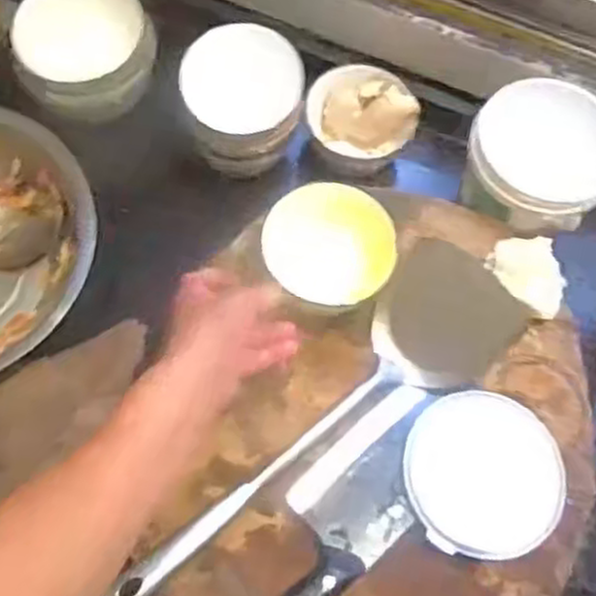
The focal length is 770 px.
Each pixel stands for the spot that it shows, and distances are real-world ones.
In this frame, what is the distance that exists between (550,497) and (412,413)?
4.93 inches

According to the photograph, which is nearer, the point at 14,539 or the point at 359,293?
the point at 14,539

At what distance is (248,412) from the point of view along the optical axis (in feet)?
2.024

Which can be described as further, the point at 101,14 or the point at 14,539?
the point at 101,14

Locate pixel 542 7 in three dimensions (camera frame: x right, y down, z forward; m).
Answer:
(0.235, -0.280, 0.757)

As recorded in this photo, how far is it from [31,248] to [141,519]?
38.8 centimetres

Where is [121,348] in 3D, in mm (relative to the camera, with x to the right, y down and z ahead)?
(-164, 48, 711)

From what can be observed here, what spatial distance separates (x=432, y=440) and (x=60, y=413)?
1.052 feet

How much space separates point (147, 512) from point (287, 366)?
8.15 inches

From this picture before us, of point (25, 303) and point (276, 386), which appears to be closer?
point (276, 386)

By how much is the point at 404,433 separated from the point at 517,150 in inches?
10.58

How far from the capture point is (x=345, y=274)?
0.627m

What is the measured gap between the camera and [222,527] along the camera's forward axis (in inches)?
22.90

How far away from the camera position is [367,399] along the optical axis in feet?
2.069

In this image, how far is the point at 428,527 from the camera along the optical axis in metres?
0.583

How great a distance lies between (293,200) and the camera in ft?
2.004

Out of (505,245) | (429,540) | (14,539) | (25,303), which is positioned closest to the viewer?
(14,539)

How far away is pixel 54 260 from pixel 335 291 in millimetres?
281

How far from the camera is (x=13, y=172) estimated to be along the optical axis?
2.432ft

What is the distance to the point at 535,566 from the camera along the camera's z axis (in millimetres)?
615

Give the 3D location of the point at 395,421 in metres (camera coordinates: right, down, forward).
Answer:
(0.078, 0.099, 0.619)

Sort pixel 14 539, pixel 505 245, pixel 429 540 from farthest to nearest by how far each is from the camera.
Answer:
pixel 505 245
pixel 429 540
pixel 14 539

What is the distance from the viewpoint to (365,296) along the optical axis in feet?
2.073
